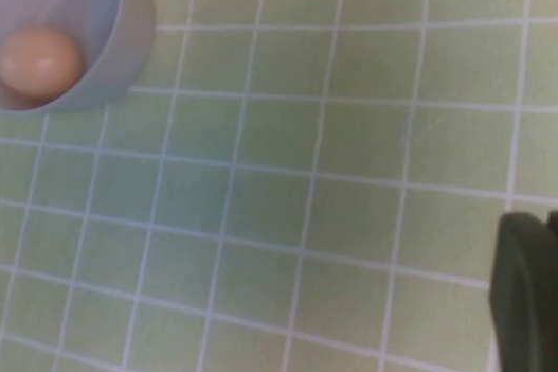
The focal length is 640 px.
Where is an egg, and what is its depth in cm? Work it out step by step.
Location: (40, 62)
Edge pixels: (24, 94), (56, 31)
Size in the image = √((56 - 24)² + (94 - 31)²) = 71 px
Real size ≈ 4.2 cm
Distance from the camera = focal length · real size / size in the image = 640 · 4.2 / 71 = 37.9 cm
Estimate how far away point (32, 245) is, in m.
0.40
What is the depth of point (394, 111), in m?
0.32
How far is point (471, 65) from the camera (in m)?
0.30
